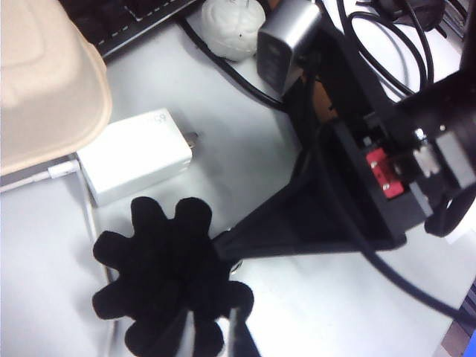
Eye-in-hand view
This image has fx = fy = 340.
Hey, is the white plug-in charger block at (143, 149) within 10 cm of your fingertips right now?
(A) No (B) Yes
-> (A)
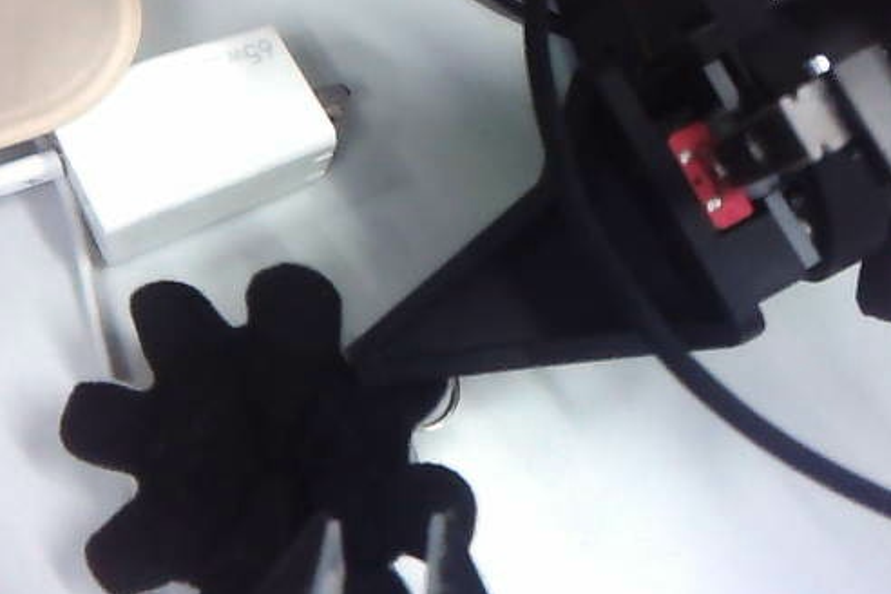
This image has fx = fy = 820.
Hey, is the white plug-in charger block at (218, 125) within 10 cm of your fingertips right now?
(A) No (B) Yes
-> (A)
